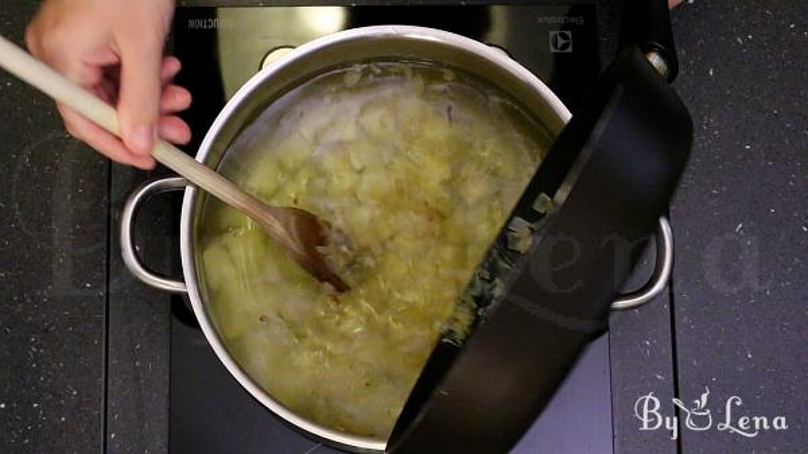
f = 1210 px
the pot side handle located at (129, 239) physical width - 6.5 centimetres
the pot side handle located at (129, 239) depth - 76.3 centimetres
